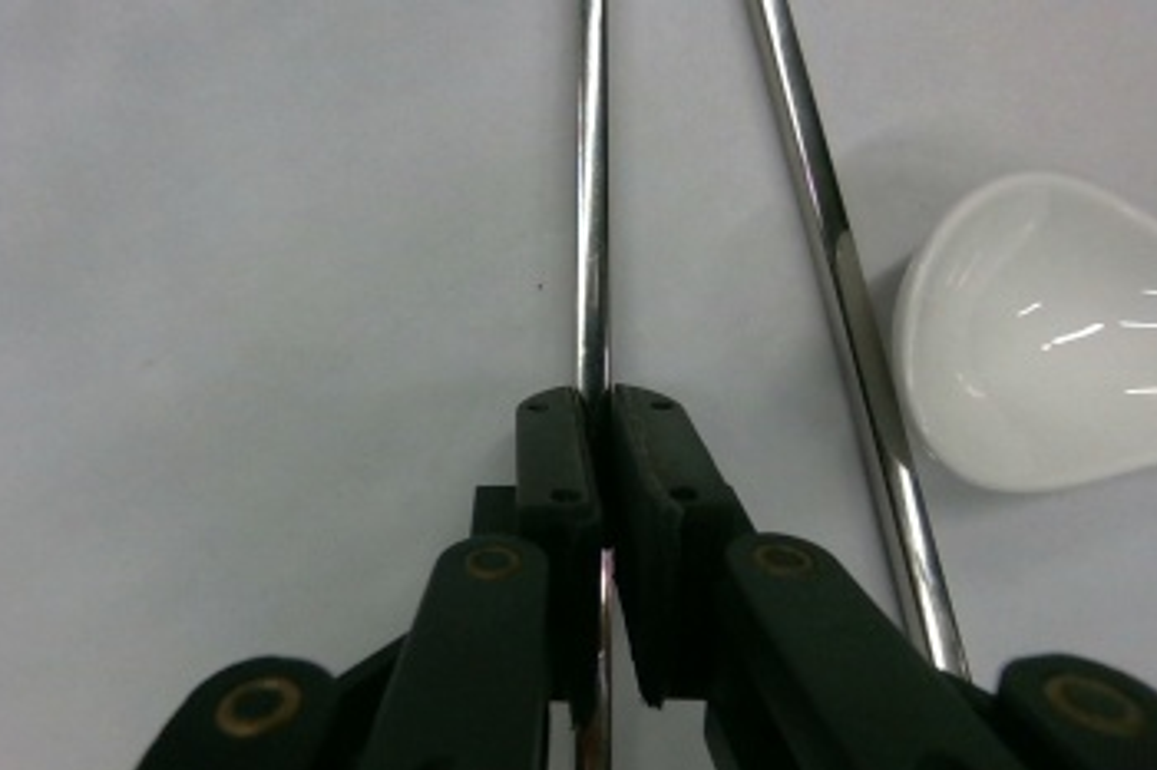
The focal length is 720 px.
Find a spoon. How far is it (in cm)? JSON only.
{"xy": [1069, 332], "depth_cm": 10.9}
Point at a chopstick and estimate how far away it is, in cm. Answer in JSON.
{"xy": [593, 199], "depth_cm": 10.8}
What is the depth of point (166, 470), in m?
0.111
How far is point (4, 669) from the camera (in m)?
0.113
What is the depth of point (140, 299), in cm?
10.8
